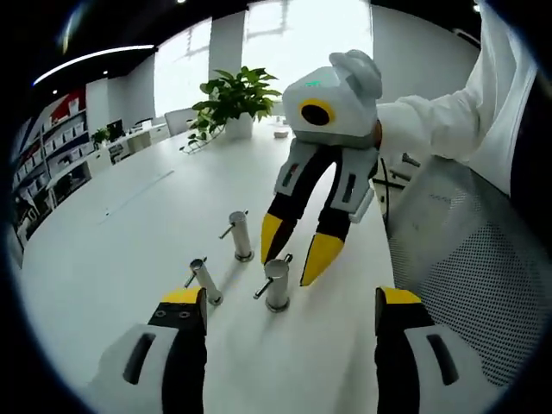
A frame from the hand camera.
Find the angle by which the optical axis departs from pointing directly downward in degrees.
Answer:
57
